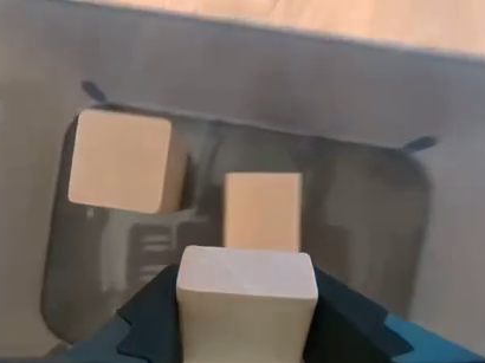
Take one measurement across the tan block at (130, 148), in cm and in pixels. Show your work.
Physical span ≈ 3.0 cm
Opposite edges: (122, 208), (135, 114)
Apparent span = √((135 − 122)² + (208 − 114)²) = 95 px
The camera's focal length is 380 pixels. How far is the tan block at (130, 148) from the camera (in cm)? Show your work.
Distance = focal length × physical span ÷ apparent span = 380 × 3.0 ÷ 95 = 12.0 cm
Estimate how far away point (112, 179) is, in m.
0.12
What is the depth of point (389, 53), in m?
0.21
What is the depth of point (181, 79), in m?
0.20
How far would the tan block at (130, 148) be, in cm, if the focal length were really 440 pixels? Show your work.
Distance = focal length × physical span ÷ apparent span = 440 × 3.0 ÷ 95 = 13.9 cm
